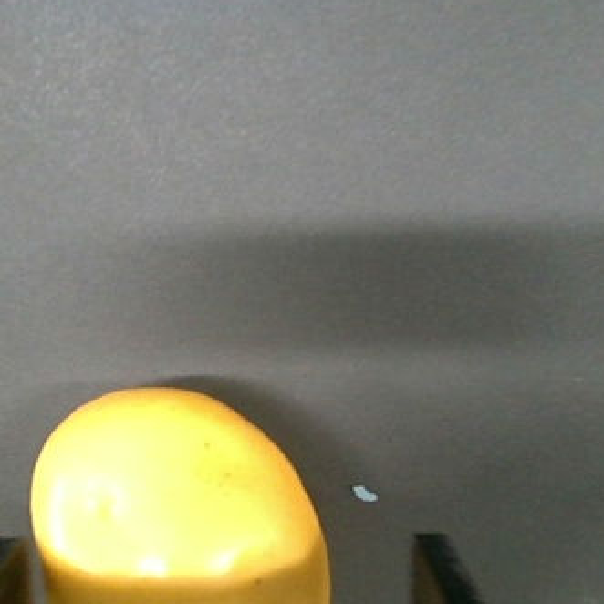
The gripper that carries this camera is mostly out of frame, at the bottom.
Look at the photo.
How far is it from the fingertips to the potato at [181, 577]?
3.6 cm
